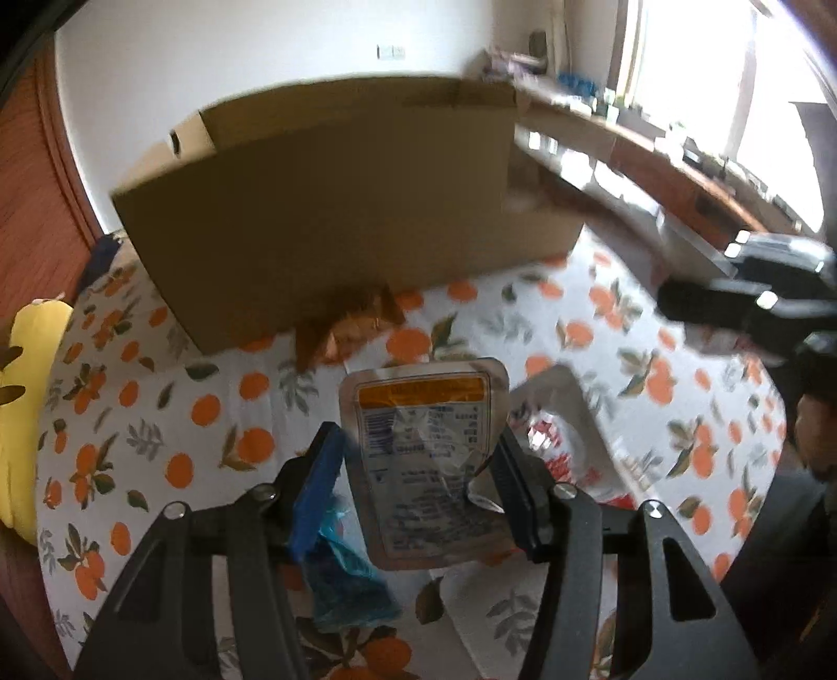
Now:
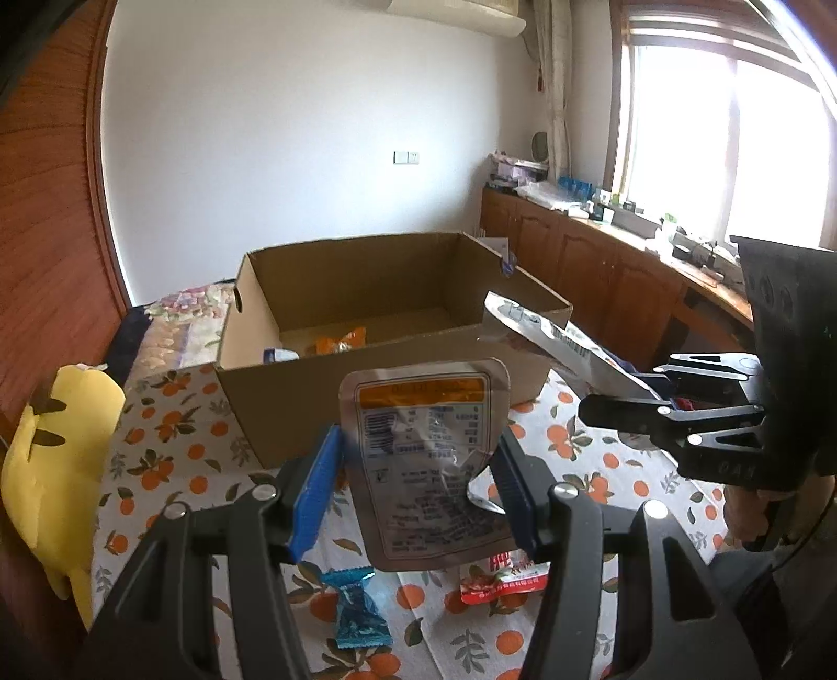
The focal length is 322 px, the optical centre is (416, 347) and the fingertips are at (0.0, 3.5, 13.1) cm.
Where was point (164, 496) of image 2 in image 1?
[94, 417]
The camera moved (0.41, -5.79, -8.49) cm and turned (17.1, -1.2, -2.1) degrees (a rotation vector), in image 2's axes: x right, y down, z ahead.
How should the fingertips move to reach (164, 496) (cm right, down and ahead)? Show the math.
Same point in image 1: (94, 417)
Lens distortion: too large to triangulate
Estimated depth ≈ 20.7 cm
Right of the camera ≈ -23.5 cm
Down from the camera ≈ 14.0 cm
Offset = (right, down, depth) - fingertips = (-23.5, 14.0, 20.7) - (0.0, 3.5, 13.1) = (-23.5, 10.5, 7.6) cm
Between the fingers? no
